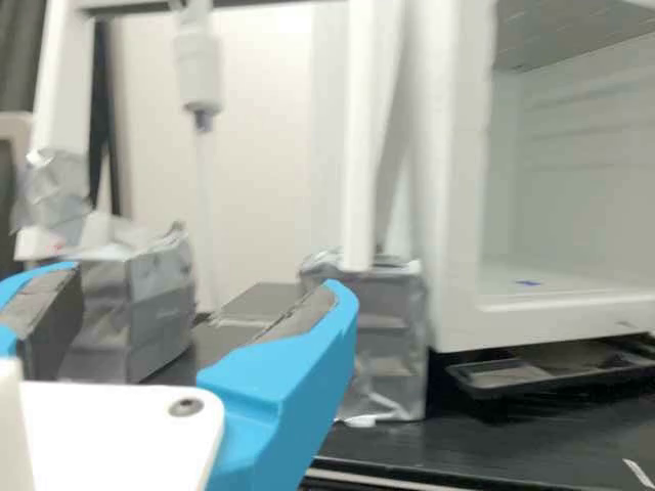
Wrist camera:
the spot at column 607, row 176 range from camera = 543 mm
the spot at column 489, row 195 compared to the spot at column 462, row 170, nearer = the spot at column 462, row 170
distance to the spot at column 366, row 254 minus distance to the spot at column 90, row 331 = -60 mm
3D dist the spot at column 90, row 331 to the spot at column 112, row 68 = 1084 mm
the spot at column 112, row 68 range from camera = 1218 mm
